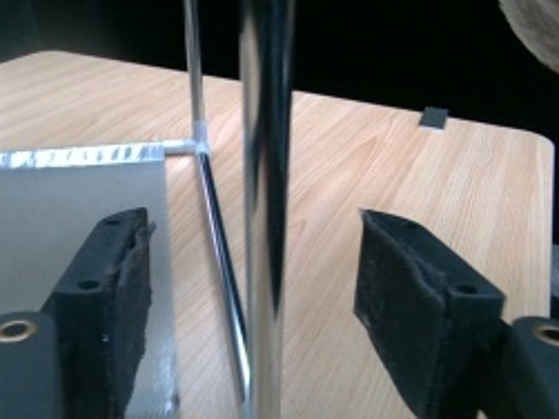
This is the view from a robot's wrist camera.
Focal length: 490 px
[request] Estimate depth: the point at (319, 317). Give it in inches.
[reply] 9.3 inches.
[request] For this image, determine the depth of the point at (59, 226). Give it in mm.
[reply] 284 millimeters.
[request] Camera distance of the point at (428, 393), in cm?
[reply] 8.0 centimeters.
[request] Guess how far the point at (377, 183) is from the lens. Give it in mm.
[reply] 355 millimeters.
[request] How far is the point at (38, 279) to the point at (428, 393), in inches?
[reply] 8.7 inches.
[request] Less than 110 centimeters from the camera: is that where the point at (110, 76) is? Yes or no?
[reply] Yes.
